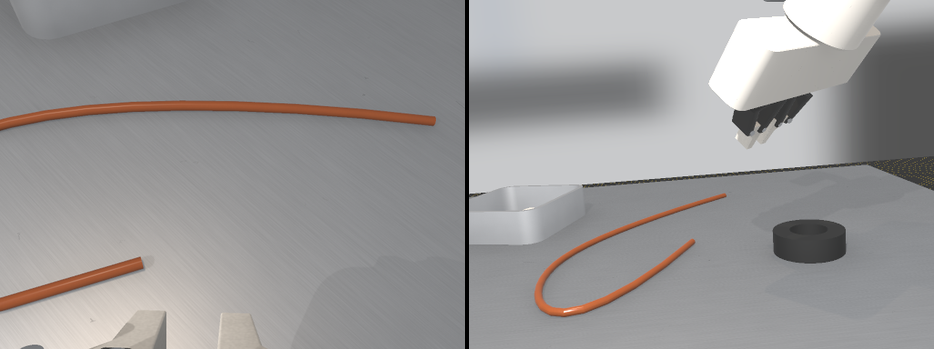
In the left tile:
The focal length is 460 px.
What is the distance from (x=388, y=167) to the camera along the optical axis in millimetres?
254

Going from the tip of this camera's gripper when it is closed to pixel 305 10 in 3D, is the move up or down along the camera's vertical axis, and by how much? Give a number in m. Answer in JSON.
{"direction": "up", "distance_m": 0.151}

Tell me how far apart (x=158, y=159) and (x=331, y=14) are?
0.165 metres

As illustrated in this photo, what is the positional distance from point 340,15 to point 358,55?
1.49 inches

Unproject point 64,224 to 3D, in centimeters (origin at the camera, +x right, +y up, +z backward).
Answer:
(-8.0, -2.4, -22.1)

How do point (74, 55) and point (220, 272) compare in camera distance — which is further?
point (74, 55)

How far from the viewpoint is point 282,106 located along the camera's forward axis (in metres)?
0.263

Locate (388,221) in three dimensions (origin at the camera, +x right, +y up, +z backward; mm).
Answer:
(80, -24, -236)

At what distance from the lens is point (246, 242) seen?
8.82 inches

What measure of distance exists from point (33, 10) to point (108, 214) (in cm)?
13.2

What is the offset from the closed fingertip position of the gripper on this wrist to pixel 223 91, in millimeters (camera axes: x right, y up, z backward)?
(4, 87, -166)

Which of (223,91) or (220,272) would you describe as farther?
(223,91)

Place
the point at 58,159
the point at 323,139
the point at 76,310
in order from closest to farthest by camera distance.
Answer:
the point at 76,310 < the point at 58,159 < the point at 323,139

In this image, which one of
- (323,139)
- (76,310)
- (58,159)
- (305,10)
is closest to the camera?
(76,310)

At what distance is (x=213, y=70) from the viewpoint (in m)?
0.281

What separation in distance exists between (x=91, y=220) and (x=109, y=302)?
0.042m

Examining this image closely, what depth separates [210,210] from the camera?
232 millimetres

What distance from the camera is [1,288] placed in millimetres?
203

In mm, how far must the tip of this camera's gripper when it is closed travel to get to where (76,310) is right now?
113

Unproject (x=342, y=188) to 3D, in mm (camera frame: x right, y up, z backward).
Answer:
(58, -7, -244)

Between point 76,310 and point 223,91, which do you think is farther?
point 223,91

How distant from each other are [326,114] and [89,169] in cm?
13.5

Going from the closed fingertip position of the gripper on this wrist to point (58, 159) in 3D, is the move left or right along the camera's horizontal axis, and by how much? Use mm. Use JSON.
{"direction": "left", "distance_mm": 81}

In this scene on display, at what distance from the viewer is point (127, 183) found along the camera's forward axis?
0.773 ft

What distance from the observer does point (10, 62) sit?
271mm

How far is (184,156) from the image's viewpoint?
247mm

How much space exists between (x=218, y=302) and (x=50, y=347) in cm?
7.3
